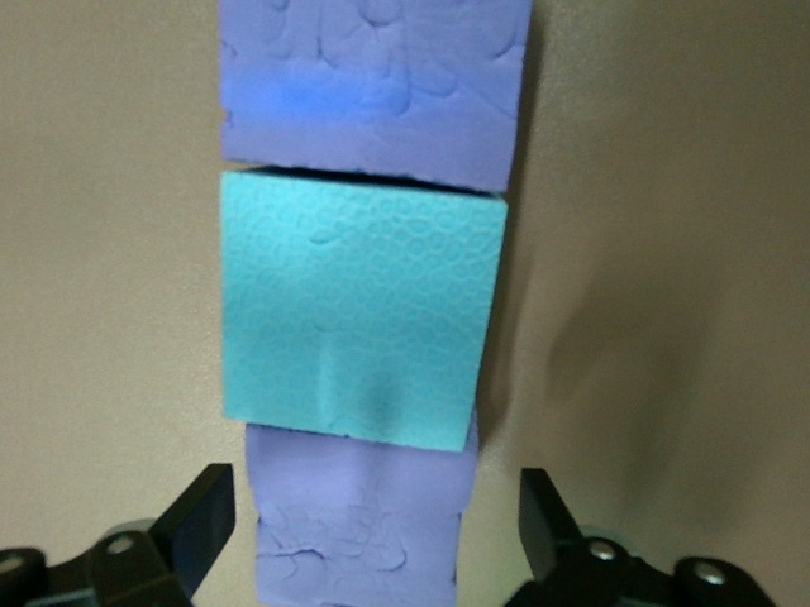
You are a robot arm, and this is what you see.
Question: Give me the width of the sky blue block at (353, 311), please.
[A] 36mm
[B] 100mm
[C] 22mm
[D] 60mm
Answer: D

Question: what is distance of the sky blue block at (353, 311) to the camera
[A] 56mm
[B] 111mm
Answer: B

Question: At what distance from the camera does the end purple block at (361, 531) appear?
[A] 255mm
[B] 490mm
[C] 133mm
Answer: C

